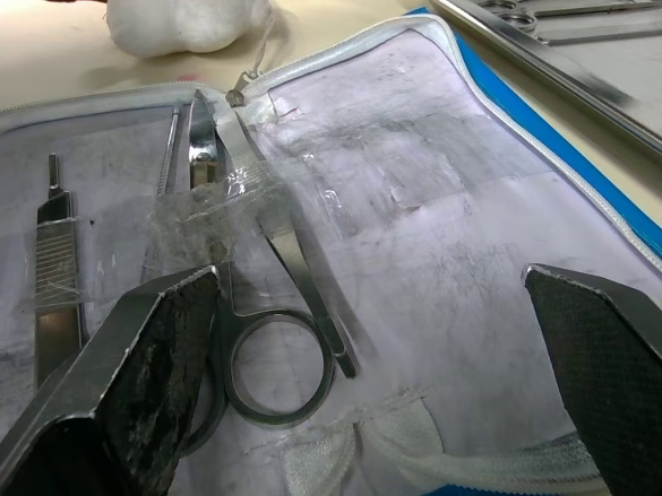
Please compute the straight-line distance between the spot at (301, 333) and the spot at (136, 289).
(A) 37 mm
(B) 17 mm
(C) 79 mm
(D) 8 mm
(A) 37 mm
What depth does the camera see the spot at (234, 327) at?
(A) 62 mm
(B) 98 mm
(B) 98 mm
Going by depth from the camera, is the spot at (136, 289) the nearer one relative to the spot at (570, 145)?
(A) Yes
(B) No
(A) Yes
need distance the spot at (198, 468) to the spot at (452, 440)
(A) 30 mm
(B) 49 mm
(B) 49 mm
